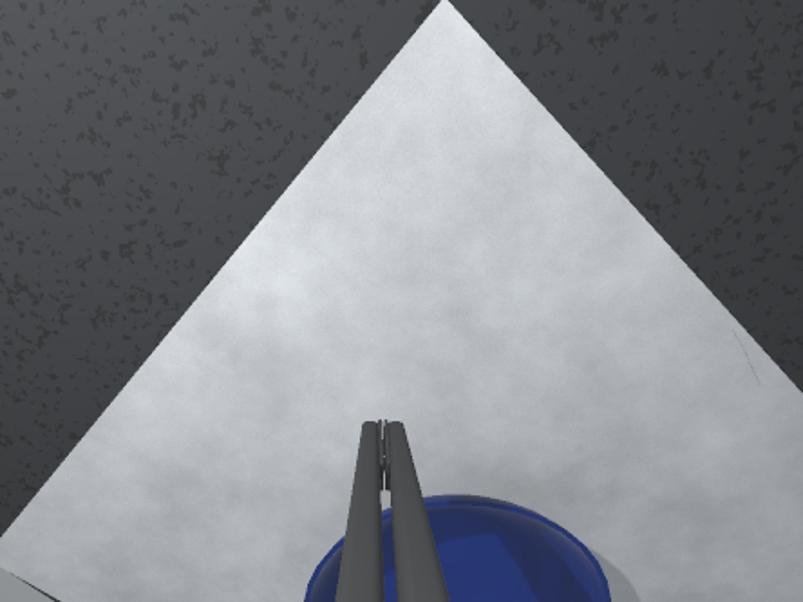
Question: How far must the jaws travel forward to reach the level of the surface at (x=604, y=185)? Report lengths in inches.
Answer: Around 2.7 inches

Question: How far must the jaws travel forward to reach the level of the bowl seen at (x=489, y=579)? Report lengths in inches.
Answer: Around 2.7 inches

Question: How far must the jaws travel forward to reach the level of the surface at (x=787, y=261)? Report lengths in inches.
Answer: Around 2.7 inches

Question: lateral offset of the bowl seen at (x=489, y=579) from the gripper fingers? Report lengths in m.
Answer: Right by 0.072 metres

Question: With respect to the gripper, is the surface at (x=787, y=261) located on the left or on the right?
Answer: Right

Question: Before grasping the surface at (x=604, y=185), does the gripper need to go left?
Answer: No

